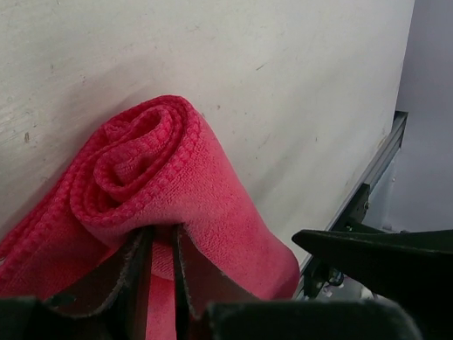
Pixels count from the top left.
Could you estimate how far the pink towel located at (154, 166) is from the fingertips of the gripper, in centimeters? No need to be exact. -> About 3 centimeters.
